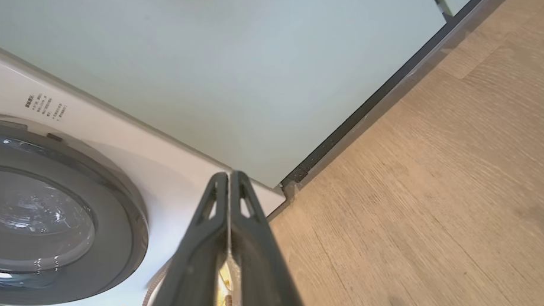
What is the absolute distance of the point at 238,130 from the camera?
481 millimetres

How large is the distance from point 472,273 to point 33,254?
75.2cm

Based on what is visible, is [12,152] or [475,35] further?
[475,35]

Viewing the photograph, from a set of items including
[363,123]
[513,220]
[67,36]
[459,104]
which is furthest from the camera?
[363,123]

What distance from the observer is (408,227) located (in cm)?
48.4

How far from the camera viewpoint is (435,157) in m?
0.504

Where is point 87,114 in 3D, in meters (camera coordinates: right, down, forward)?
(-0.256, -0.053, 0.372)

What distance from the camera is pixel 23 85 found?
0.318 metres

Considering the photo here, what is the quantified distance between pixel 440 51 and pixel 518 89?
0.139m

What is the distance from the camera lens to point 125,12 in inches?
12.44

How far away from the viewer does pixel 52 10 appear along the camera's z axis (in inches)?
11.27

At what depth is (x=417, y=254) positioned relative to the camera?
459mm

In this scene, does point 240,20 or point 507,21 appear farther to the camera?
point 507,21

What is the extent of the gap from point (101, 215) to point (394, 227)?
1.599 ft

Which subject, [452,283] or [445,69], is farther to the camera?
[445,69]

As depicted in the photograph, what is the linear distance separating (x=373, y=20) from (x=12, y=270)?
80.8 cm

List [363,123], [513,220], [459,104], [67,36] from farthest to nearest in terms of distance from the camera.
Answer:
[363,123]
[459,104]
[513,220]
[67,36]

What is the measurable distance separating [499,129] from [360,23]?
0.255m

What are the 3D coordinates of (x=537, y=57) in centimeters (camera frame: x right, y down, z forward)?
(39.4, -14.3, 46.5)

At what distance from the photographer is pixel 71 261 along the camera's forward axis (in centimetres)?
54.8

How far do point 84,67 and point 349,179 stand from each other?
489mm

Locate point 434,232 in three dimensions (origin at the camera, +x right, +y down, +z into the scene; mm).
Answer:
(234, 116, 457)

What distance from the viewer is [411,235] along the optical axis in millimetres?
476
